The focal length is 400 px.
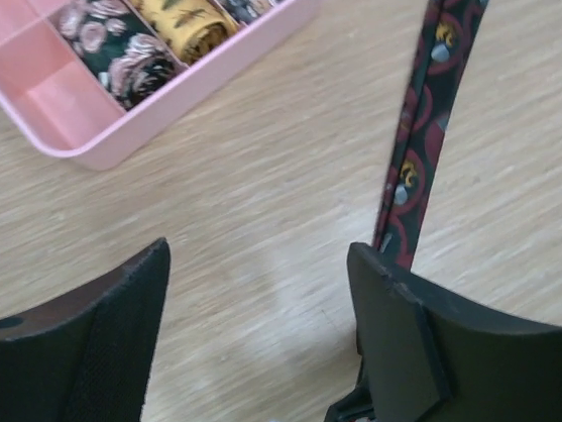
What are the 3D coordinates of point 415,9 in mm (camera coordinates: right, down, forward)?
(145, -218, 424)

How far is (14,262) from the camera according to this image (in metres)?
0.33

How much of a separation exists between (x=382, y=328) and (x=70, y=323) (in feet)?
0.25

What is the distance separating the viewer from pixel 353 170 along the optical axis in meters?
0.39

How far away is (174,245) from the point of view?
35.4 cm

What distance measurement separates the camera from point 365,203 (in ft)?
1.26

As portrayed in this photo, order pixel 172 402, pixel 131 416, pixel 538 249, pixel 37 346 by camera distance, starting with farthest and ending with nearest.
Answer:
pixel 538 249 → pixel 172 402 → pixel 131 416 → pixel 37 346

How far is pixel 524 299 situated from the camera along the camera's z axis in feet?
1.27

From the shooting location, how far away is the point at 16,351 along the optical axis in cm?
5.6

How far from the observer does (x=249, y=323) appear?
0.35m

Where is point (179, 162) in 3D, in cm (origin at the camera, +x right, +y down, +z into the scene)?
(-9.5, -4.6, 36.6)

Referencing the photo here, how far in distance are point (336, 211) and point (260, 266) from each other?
8.8 centimetres

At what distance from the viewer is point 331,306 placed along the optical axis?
36.4cm

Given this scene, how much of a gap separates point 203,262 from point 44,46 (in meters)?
0.23

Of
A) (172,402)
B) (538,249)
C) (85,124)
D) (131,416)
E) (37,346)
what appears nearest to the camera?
(37,346)

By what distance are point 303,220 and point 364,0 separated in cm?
24.8

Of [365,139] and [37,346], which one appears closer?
[37,346]

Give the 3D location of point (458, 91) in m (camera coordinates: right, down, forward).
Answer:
(0.186, -0.125, 0.414)

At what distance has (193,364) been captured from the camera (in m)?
0.34

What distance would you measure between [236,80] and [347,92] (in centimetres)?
11.2

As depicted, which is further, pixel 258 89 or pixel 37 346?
pixel 258 89

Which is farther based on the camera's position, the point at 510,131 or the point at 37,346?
the point at 510,131

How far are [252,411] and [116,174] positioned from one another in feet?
0.79
